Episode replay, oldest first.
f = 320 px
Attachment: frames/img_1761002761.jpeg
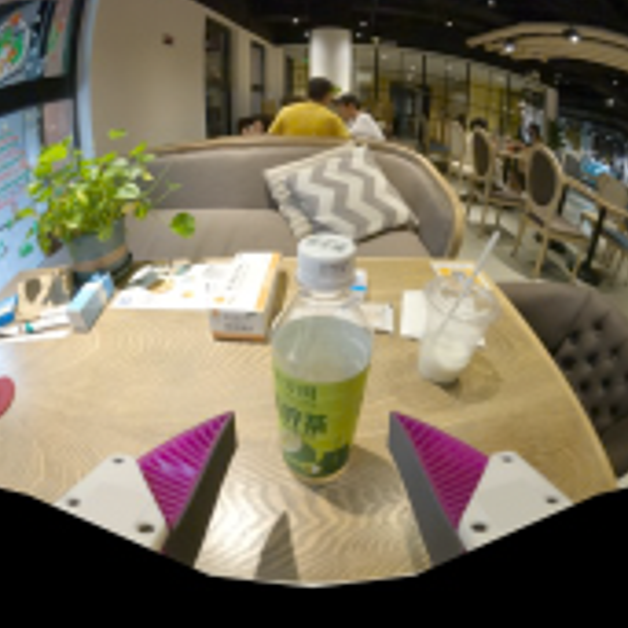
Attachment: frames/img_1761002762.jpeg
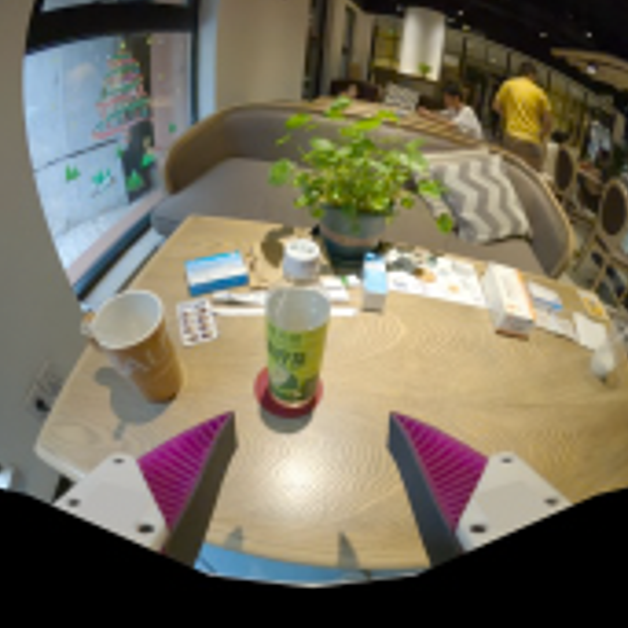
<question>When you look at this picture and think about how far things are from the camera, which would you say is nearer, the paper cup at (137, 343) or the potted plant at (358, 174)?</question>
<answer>paper cup</answer>
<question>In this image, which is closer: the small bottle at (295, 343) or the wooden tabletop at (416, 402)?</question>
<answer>small bottle</answer>
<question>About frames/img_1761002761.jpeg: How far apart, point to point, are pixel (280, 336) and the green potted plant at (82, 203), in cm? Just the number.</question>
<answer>45.8</answer>
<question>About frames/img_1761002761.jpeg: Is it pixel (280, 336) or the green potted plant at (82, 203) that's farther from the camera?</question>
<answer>green potted plant at (82, 203)</answer>
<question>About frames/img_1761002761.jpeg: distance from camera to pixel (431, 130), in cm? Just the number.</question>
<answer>528.7</answer>
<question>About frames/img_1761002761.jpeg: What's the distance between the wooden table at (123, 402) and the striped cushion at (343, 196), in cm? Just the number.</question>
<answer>106.4</answer>
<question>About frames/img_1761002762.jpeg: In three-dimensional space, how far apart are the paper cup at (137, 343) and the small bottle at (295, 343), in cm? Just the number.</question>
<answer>16.0</answer>
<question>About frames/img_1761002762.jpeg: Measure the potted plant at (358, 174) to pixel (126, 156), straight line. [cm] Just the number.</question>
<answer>115.8</answer>
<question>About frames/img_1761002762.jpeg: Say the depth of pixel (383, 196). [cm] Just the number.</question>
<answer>49.5</answer>
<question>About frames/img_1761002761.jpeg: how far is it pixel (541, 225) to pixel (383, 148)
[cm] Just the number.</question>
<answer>146.9</answer>
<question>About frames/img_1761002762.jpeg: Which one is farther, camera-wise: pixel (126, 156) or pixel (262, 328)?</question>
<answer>pixel (126, 156)</answer>
